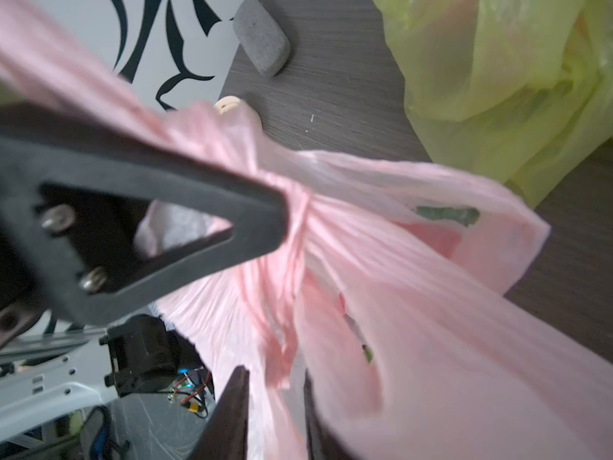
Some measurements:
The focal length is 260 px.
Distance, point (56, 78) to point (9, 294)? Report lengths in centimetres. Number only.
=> 5.9
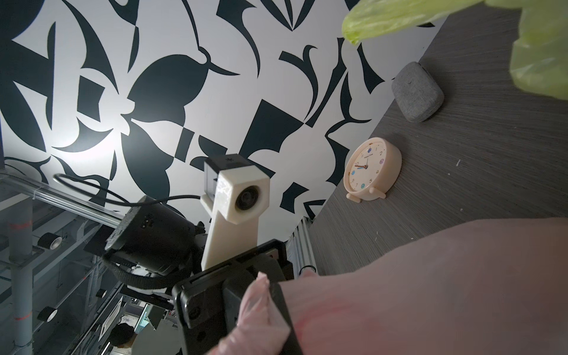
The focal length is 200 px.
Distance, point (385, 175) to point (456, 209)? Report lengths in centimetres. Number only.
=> 12.7
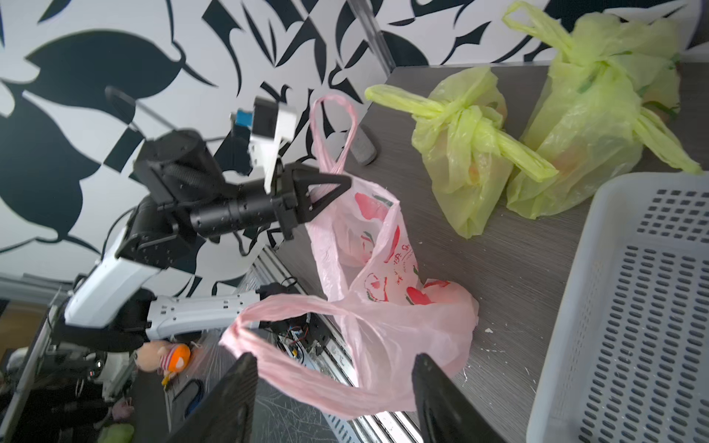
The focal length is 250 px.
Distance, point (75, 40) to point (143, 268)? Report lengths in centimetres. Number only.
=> 44.6
